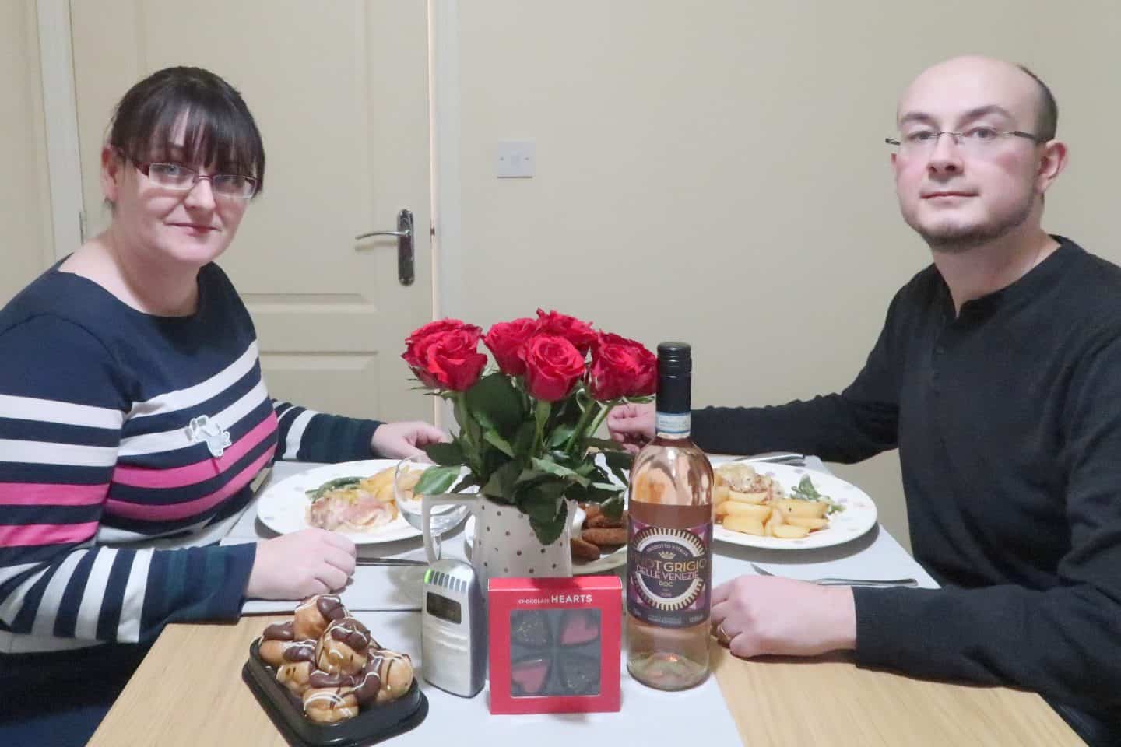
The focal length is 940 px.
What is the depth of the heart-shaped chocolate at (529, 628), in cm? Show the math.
Endpoints: (510, 631), (549, 631)
Real span ~ 3.5 cm
Apparent span = 549 - 510 = 39 px
Distance = focal length * real span / apparent span = 940 * 3.5 / 39 = 84.4 cm
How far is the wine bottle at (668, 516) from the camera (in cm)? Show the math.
Endpoints: (672, 341), (666, 691)
Real span ~ 32.5 cm
Apparent span = sqrt((672 - 666)**2 + (691 - 341)**2) = 350 px
Distance = focal length * real span / apparent span = 940 * 32.5 / 350 = 87.3 cm
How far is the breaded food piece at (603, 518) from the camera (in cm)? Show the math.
Endpoints: (585, 518), (625, 516)
Real span ~ 4.9 cm
Apparent span = sqrt((625 - 585)**2 + (518 - 516)**2) = 40 px
Distance = focal length * real span / apparent span = 940 * 4.9 / 40 = 115.2 cm
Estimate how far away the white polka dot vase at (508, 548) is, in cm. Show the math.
Endpoints: (423, 539), (571, 547)
Real span ~ 14.4 cm
Apparent span = sqrt((571 - 423)**2 + (547 - 539)**2) = 148 px
Distance = focal length * real span / apparent span = 940 * 14.4 / 148 = 91.5 cm
